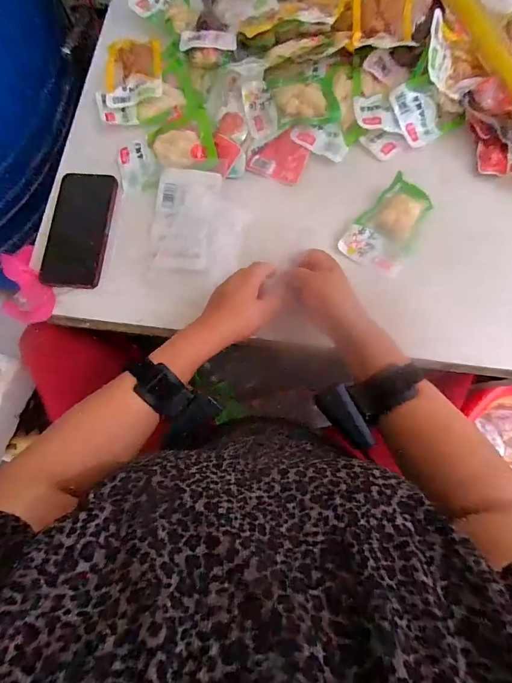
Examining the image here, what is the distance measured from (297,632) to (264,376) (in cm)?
23.7

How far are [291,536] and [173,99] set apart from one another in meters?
0.578

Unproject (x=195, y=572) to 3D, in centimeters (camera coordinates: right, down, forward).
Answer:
(-2.9, 11.2, 16.9)

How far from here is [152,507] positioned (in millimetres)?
198

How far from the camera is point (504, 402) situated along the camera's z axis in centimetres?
81.2

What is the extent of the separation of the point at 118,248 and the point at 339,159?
0.322 metres

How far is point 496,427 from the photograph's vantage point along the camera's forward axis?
801 millimetres

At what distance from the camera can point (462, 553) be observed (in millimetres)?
177

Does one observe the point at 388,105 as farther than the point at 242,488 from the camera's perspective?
Yes

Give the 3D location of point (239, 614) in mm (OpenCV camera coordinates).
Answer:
(-7, 118, 151)

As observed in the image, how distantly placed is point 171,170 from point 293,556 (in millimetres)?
468

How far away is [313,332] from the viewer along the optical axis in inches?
14.30

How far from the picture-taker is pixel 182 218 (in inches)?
18.11

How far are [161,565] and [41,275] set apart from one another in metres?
0.409

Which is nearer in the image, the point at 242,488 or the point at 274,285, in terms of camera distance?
the point at 242,488

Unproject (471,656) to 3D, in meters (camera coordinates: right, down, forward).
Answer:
(0.086, 0.126, 0.139)

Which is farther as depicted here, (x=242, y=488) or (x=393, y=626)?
(x=242, y=488)

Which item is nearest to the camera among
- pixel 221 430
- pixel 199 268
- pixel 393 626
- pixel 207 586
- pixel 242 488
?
pixel 393 626

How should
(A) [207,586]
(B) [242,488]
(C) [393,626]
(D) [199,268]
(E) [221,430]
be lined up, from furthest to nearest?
(D) [199,268]
(E) [221,430]
(B) [242,488]
(A) [207,586]
(C) [393,626]

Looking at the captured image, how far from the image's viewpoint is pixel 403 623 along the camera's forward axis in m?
0.147

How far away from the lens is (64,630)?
0.462ft

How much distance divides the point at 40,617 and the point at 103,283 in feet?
1.229

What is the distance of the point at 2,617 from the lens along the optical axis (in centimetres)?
13.6
